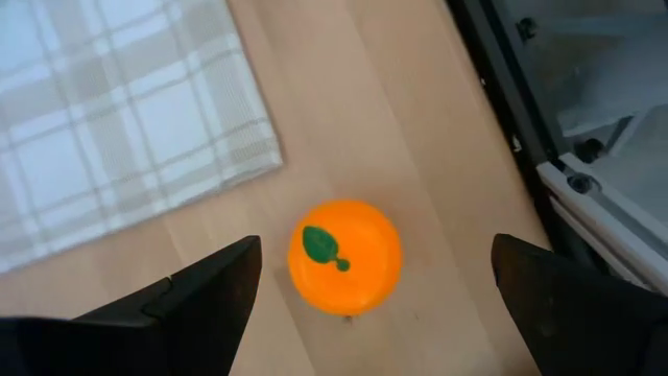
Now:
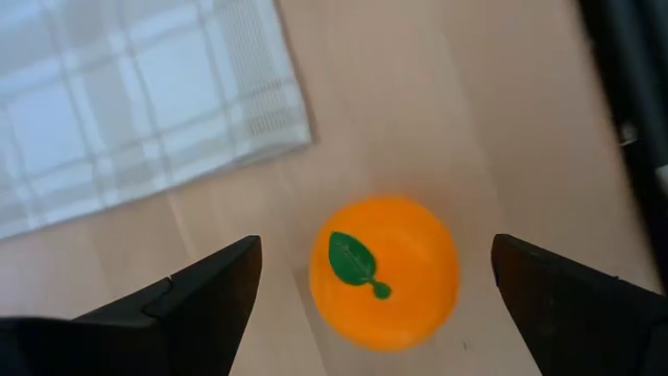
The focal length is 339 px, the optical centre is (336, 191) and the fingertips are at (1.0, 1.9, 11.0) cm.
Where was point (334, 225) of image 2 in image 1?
[305, 222]
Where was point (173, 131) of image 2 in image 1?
[169, 163]
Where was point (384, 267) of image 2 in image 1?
[344, 248]
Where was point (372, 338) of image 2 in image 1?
[338, 303]
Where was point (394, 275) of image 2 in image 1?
[351, 253]
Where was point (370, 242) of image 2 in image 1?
[332, 231]
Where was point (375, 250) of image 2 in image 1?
[337, 236]
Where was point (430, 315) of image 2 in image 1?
[380, 284]
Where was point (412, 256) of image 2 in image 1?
[363, 238]
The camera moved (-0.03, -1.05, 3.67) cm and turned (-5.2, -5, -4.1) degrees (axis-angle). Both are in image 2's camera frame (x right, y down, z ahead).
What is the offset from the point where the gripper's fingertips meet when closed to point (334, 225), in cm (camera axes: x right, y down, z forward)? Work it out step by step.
In image 1: (305, 222)
Lens distortion: small
Without the rotation = (305, 222) rotated by (5.2, 5, 4.1) degrees = (334, 190)
Disparity in y = 190 - 225 = -35 px
Pixels from centre = 190 - 191 = -1 px
Depth = (focal length * move down - pixels from centre * move ahead) / disparity = (339 * (-1.05) - (-1) * 3.67) / (-35) = (-355.95 - (-3.67)) / (-35) = -352.28 / (-35) = 10.1 cm
Right of the camera = (x - centre x) * depth / focal length = (334 - 336) * 10.1 / 339 = -0.1 cm
Down from the camera = (y - centre y) * depth / focal length = (225 - 191) * 10.1 / 339 = 1.0 cm
From the fingertips = (right, down, depth) - fingertips = (-0.1, 1.0, 10.1) - (1.0, 1.9, 11.0) = (-1.1, -0.9, -0.9) cm
Is that point where the fingertips would close? maybe
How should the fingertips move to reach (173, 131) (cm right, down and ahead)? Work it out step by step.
In image 1: (169, 163)
Lens distortion: small
Without the rotation = (169, 163) rotated by (5.2, 5, 4.1) degrees = (206, 123)
Disparity in x = 206 - 173 = 33 px
Pixels from centre = 206 - 336 = -130 px
Depth = (focal length * move right - pixels from centre * move ahead) / disparity = (339 * (-0.03) - (-130) * 3.67) / 33 = (-10.17 - (-477.1)) / 33 = 466.93 / 33 = 14.1 cm
Right of the camera = (x - centre x) * depth / focal length = (173 - 336) * 14.1 / 339 = -6.8 cm
Down from the camera = (y - centre y) * depth / focal length = (131 - 191) * 14.1 / 339 = -2.5 cm
From the fingertips = (right, down, depth) - fingertips = (-6.8, -2.5, 14.1) - (1.0, 1.9, 11.0) = (-7.8, -4.4, 3.1) cm
Is that point where the fingertips would close? no
